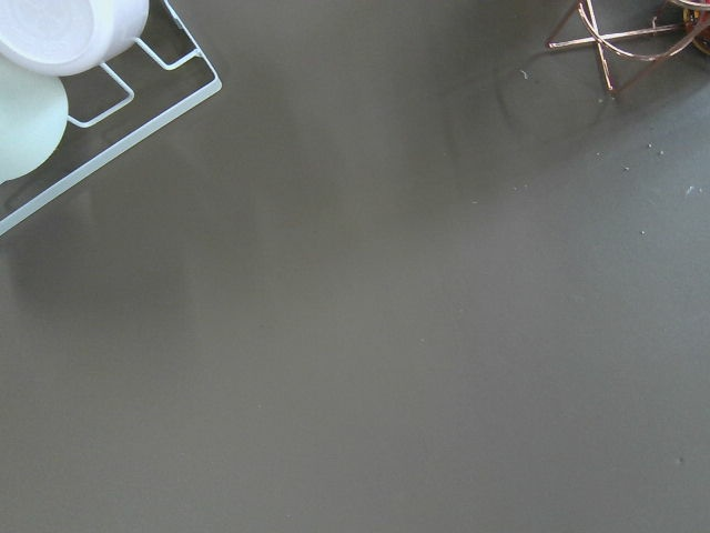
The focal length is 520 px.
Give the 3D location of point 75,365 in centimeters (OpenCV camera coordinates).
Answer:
(-19.6, 6.8, 36.2)

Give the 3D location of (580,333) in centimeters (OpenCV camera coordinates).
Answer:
(16.3, 4.6, 37.3)

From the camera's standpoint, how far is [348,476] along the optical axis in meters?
0.360

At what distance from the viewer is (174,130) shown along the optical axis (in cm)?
37.8

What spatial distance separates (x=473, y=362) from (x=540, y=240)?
10.2 centimetres

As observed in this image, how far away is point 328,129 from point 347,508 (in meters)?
0.271

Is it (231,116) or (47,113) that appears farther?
(231,116)

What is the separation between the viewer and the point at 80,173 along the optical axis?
370mm

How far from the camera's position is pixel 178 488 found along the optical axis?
357 millimetres

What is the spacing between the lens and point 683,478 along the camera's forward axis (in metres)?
0.364

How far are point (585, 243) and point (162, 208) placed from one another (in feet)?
1.015

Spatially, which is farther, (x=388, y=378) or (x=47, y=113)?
(x=388, y=378)

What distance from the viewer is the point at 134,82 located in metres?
0.378

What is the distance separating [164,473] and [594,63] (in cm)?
43.5

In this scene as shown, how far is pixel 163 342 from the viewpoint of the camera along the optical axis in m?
0.365

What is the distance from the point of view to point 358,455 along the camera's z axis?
362mm

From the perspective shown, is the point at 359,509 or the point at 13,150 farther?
the point at 359,509

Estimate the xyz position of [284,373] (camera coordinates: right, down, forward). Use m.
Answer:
(-0.050, 0.074, 0.366)

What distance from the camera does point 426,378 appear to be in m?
0.367

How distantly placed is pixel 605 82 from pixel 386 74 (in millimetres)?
167

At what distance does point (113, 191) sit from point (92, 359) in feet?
0.394
